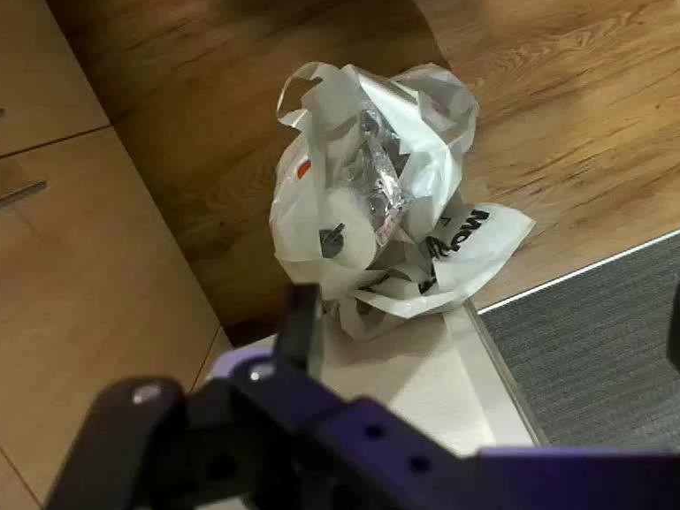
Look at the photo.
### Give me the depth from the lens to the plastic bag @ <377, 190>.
Approx. 3.3 feet.

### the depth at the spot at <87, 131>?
Approx. 3.9 feet.

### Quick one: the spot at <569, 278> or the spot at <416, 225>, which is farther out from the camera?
The spot at <569, 278>.

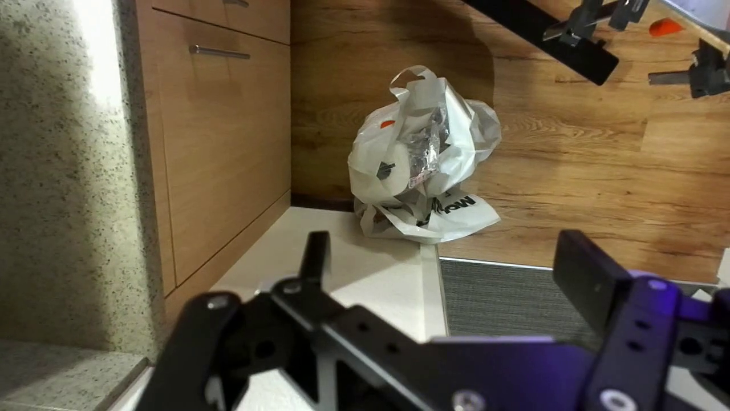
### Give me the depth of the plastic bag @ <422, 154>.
Approx. 3.4 feet.

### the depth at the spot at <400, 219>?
Approx. 3.4 feet.

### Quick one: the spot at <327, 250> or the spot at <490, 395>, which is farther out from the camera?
The spot at <327, 250>.

